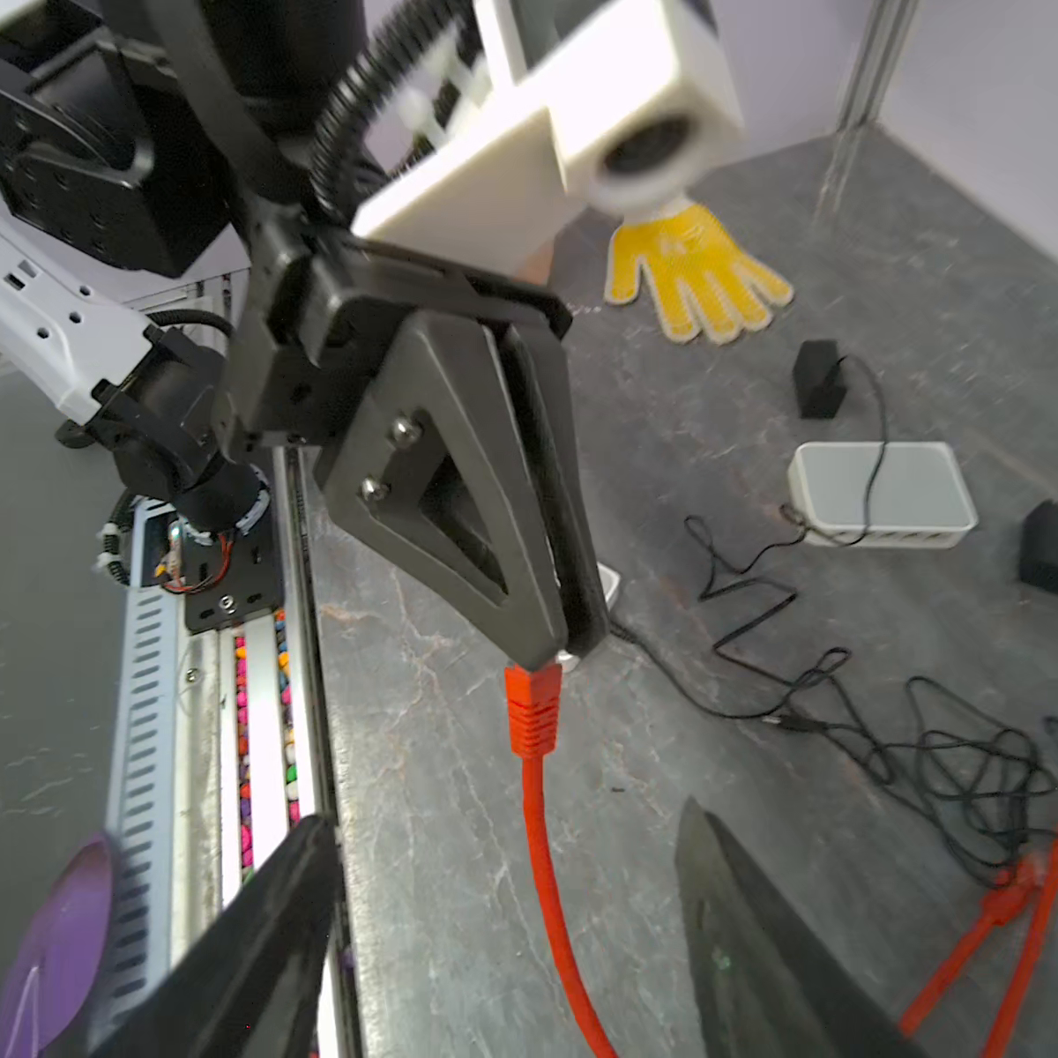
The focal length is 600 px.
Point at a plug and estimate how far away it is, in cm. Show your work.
Location: (817, 368)
Opposite edges: (811, 341), (826, 418)
Apparent size = √((826 − 811)² + (418 − 341)²) = 78 px
Physical size ≈ 5.8 cm
Depth = focal length × physical size ÷ apparent size = 600 × 5.8 ÷ 78 = 44.6 cm
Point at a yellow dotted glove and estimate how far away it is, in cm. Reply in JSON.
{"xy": [718, 288], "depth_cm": 56.2}
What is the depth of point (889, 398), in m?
0.48
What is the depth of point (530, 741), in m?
0.15
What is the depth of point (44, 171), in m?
0.20
